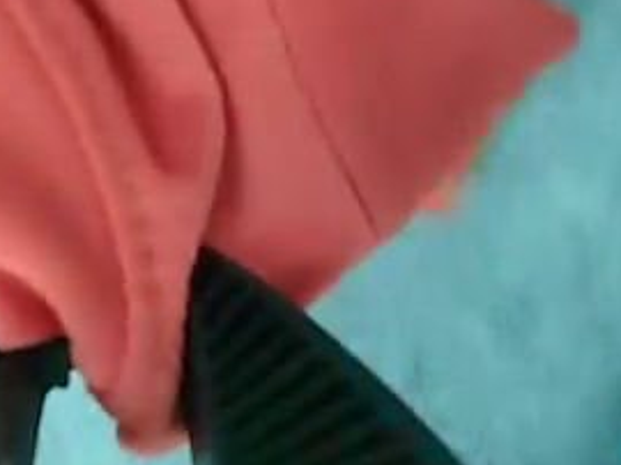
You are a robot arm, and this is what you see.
d_depth(the surface at (x=520, y=258), the surface at (x=162, y=415)) - 8.6 centimetres
the surface at (x=433, y=341) or the surface at (x=583, y=1) in front - The surface at (x=583, y=1)
depth reading for the surface at (x=81, y=431) - 24.6 centimetres
